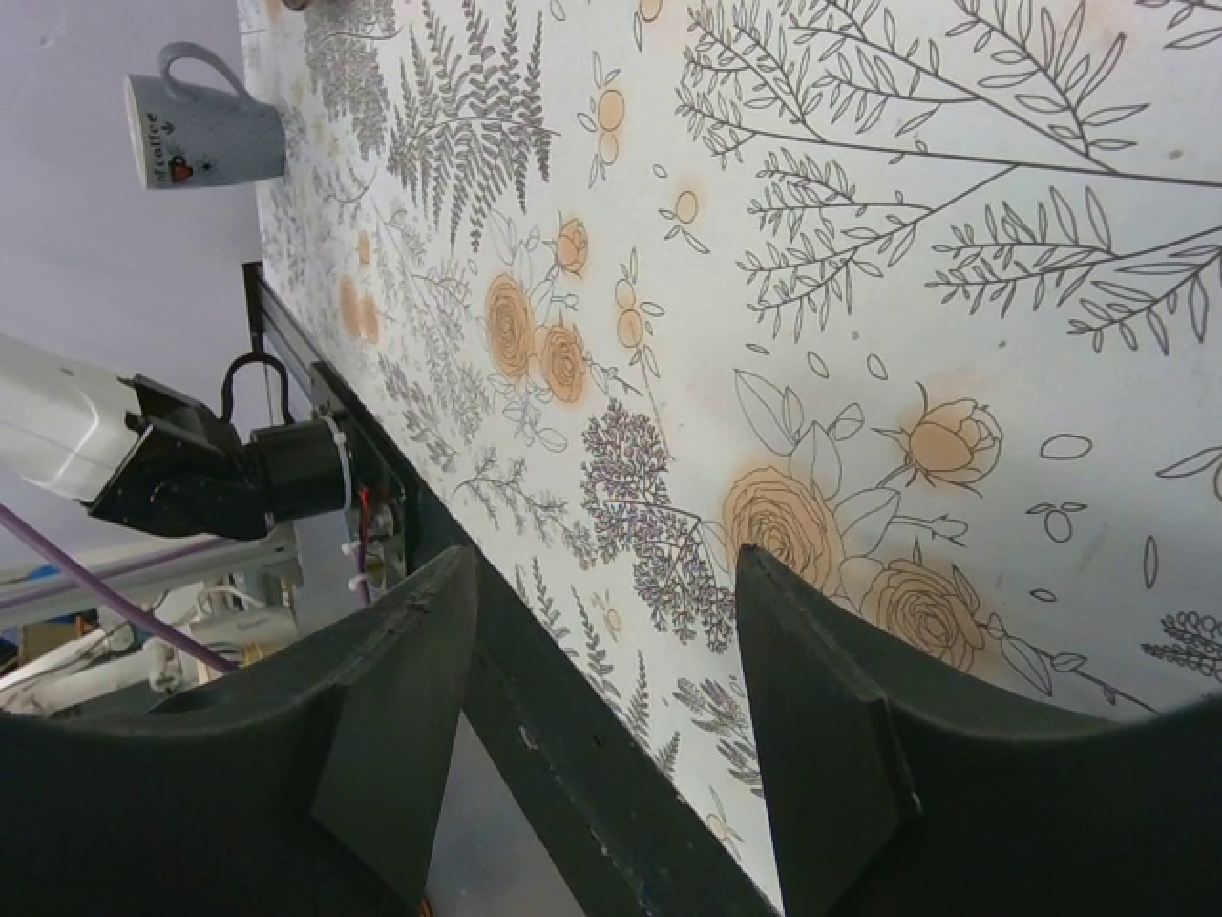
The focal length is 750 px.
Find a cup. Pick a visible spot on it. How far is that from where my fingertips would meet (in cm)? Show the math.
Where the fingertips would meet: at (604, 563), depth ≈ 14.9 cm
Cup: at (197, 134), depth ≈ 47.9 cm
Ahead = object depth - fingertip depth = 47.9 - 14.9 = 33.0 cm
Right of the fingertips ≈ -26.6 cm
Down from the fingertips ≈ -23.3 cm
Straight-line distance = sqrt(ahead^2 + right^2 + down^2) = sqrt(33.0^2 + (-26.6)^2 + (-23.3)^2) = 48.4 cm
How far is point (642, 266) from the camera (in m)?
0.21
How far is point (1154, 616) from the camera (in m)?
0.12
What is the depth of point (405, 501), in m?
0.42
